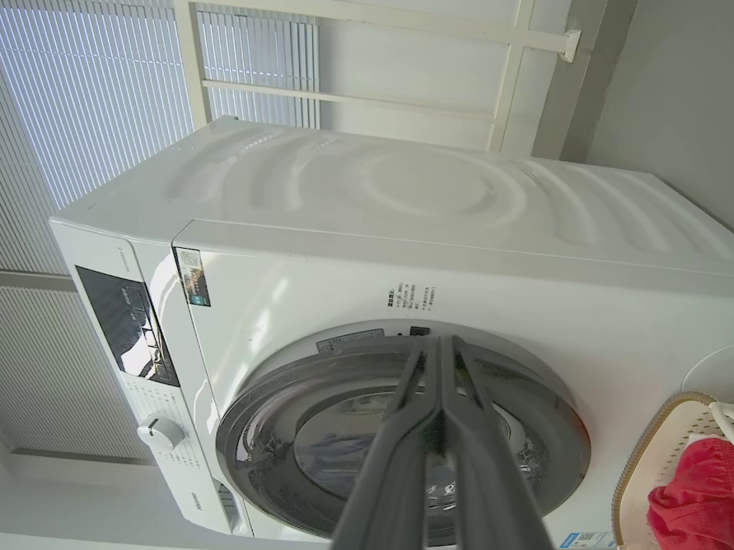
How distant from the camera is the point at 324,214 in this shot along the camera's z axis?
0.49 m

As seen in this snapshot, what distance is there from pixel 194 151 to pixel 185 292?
298mm

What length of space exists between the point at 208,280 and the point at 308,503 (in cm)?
36.1

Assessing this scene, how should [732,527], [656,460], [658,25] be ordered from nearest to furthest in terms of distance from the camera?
[732,527] < [656,460] < [658,25]

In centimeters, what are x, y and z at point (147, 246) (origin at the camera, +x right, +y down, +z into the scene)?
(-20.5, -2.5, 42.0)

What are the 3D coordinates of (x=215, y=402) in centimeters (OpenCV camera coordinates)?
(-18.6, 15.8, 52.3)

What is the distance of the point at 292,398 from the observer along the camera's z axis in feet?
1.45

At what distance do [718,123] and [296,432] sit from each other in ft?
2.49

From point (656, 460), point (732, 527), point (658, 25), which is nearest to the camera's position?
point (732, 527)

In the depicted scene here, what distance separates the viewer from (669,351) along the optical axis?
0.41m

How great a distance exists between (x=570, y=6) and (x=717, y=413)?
110.3cm

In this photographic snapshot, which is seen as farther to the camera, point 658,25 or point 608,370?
point 658,25

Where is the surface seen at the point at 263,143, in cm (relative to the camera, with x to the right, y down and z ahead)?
(-16.2, -20.7, 70.2)

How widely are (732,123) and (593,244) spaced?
0.33m

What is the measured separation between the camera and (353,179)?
58.8cm

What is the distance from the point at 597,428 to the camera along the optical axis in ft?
1.58

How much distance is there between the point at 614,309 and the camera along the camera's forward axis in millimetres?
391

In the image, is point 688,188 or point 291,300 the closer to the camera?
point 291,300

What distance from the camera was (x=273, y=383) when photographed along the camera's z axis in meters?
0.44

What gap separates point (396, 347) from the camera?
0.41m

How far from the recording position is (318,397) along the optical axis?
0.45 meters

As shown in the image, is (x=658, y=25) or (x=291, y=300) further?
(x=658, y=25)

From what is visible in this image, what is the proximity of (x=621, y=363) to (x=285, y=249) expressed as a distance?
1.279ft
